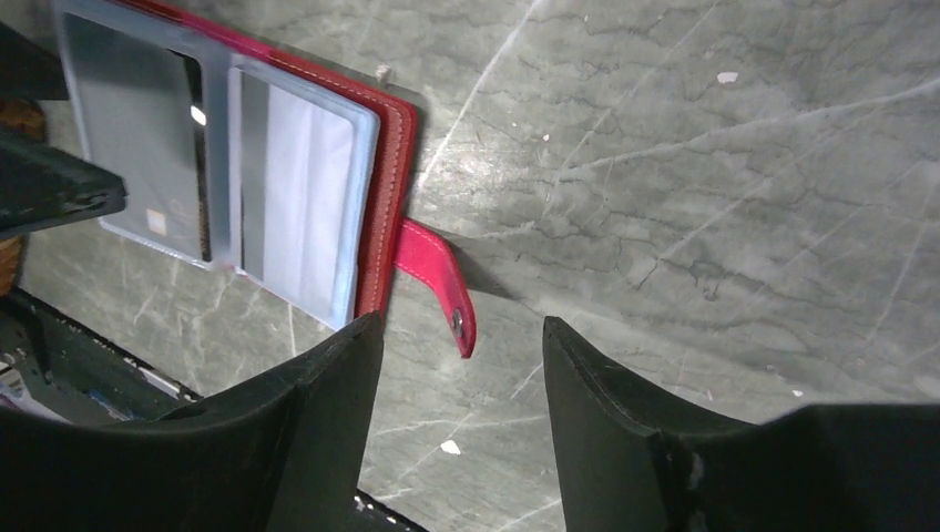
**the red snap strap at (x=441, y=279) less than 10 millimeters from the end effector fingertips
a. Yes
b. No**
b.

